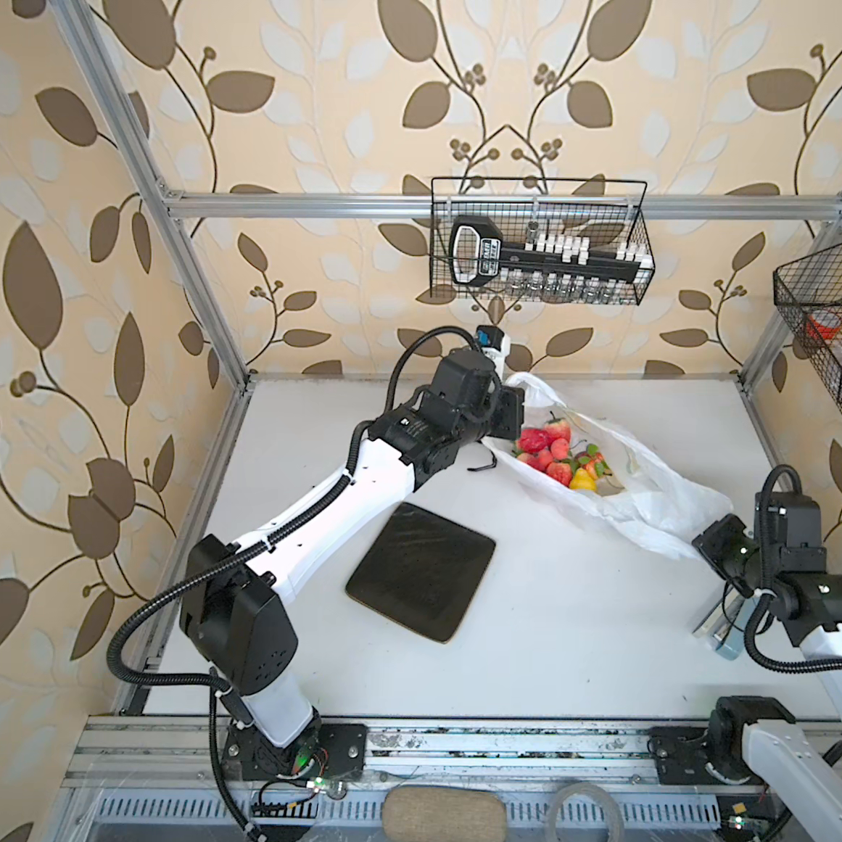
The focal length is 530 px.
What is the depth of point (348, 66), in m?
0.793
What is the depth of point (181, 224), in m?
0.976
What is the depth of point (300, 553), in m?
0.466
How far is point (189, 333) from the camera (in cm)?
108.5
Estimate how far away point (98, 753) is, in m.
0.767
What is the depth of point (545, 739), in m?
0.774
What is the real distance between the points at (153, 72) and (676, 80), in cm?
78.5
